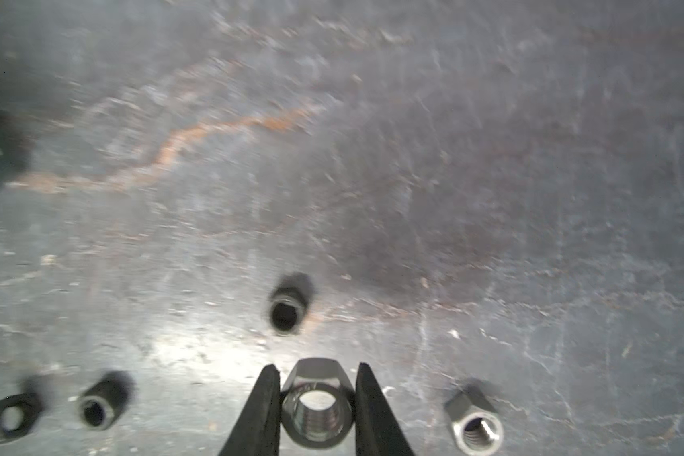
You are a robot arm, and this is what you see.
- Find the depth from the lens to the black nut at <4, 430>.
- The camera is 14.5 cm from the black nut at <4, 430>.
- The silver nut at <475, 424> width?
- I'd put it at 2.3 cm.
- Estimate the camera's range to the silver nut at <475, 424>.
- About 14.4 cm from the camera.
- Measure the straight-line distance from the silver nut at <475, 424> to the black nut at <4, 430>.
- Around 25.3 cm.
